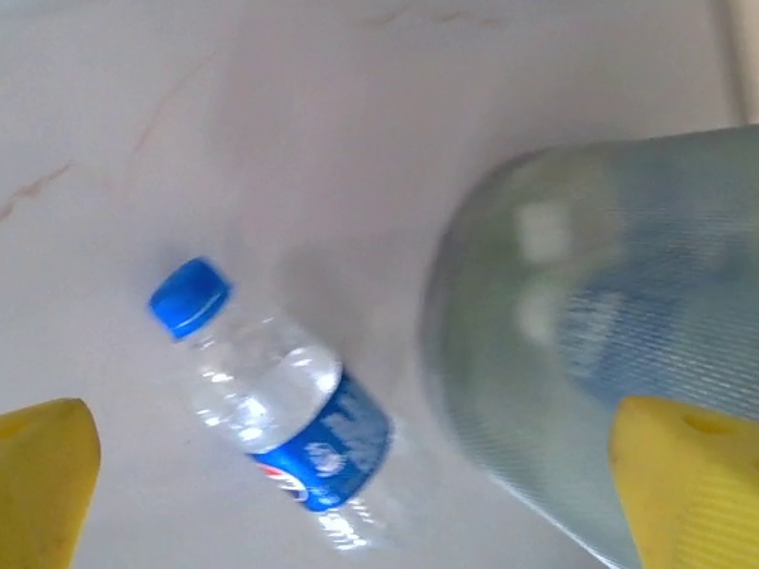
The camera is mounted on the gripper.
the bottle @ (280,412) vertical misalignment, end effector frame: 0.099 m down
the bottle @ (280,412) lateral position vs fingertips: 0.026 m to the left
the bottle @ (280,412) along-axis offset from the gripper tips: 0.103 m
